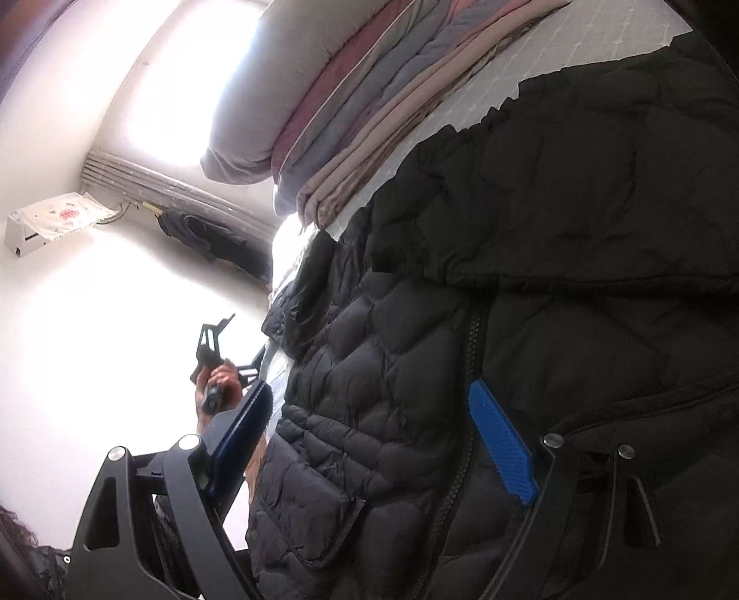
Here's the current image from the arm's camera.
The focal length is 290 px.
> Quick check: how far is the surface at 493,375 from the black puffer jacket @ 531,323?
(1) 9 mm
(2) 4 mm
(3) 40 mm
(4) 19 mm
3
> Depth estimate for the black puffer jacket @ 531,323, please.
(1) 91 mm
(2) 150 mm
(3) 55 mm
2
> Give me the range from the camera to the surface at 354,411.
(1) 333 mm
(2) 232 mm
2
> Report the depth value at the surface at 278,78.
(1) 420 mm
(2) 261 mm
1
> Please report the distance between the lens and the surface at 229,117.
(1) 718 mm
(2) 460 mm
2
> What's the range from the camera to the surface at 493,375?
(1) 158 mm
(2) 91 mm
1
